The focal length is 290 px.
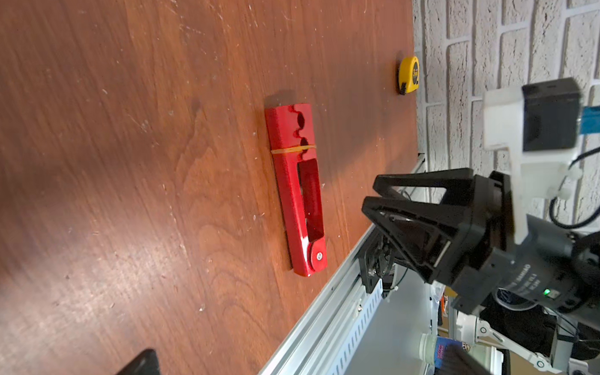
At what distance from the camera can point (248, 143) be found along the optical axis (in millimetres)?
225

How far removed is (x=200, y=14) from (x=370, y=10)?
0.990 feet

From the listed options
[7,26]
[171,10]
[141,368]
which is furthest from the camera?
[171,10]

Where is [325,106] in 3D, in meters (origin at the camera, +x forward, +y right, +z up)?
(0.317, 0.028, 0.082)

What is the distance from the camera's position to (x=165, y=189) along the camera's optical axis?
17.2cm

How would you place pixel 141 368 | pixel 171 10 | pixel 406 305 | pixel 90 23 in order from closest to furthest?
1. pixel 141 368
2. pixel 90 23
3. pixel 171 10
4. pixel 406 305

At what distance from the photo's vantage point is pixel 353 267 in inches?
15.16

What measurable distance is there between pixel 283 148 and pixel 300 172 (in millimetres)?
27

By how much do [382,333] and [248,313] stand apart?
341 mm

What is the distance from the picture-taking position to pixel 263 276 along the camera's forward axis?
0.24 m

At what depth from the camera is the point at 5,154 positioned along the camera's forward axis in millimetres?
117

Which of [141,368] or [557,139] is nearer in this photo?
[141,368]

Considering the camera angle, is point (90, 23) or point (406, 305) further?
point (406, 305)

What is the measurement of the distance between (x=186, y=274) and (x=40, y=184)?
89 millimetres

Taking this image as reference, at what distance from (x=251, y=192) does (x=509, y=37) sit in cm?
59.9

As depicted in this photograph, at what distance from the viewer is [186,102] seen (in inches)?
7.13

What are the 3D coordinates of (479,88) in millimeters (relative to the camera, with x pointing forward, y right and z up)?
(596, 375, 192)

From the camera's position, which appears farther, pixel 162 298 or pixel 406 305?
pixel 406 305

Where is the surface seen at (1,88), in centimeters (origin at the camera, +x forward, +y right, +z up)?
(11.6, -11.8, 3.7)

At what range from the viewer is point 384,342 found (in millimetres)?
493

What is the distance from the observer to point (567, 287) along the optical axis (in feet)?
0.60

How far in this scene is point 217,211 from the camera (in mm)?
202

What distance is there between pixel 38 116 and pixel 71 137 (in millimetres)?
13
